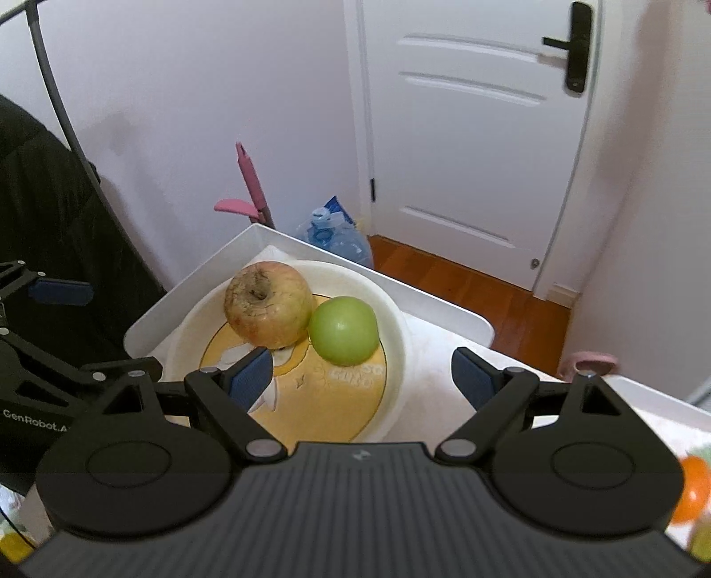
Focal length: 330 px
Is the green apple at (x=343, y=329) thinner than 2 cm in width?
[A] Yes
[B] No
Answer:
[B] No
how far and which way, in camera directions (left/right, up/down, forward/back), is the green apple at (x=343, y=329) from the cream bowl at (x=396, y=311)?
[A] right: 4.0 cm / down: 1.0 cm / back: 2.4 cm
[B] left: 4.0 cm / down: 1.0 cm / back: 2.4 cm
Answer:
[B] left: 4.0 cm / down: 1.0 cm / back: 2.4 cm
